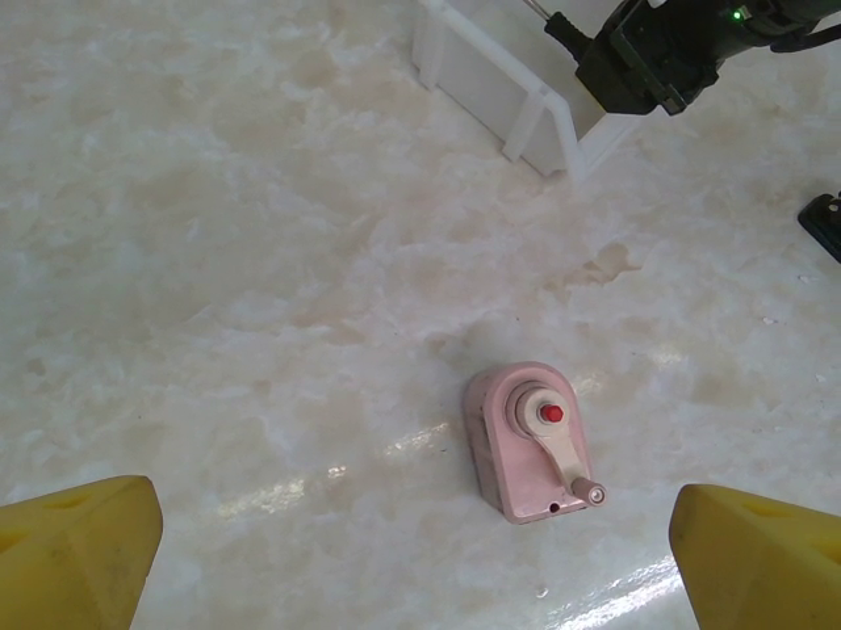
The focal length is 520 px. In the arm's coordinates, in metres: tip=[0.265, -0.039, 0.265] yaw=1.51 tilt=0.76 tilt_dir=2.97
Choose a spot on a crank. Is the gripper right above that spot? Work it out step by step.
Crank: at (532, 440)
Going straight down, the gripper lands at: (373, 485)
Gap right in the image ≈ 0.084 m
Gap up in the image ≈ 0.025 m
Image right, in the arm's axes = (cos(yaw), sin(yaw)) = (cos(1.51), sin(1.51)) = (0.061, 0.998)
Image up, in the arm's axes = (-sin(yaw), cos(yaw)) = (-0.998, 0.061)
Move = gap right * image right + gap up * image up = 0.084 * (0.061, 0.998) + 0.025 * (-0.998, 0.061) = (-0.020, 0.085) m
Goal = tip + move = (0.265, -0.039) + (-0.020, 0.085) = (0.245, 0.046) m
Length of the move = sqrt((-0.020)^2 + 0.085^2) = 0.087 m
Lined up (within 0.02 m)? 0.087 >= 0.02, so no
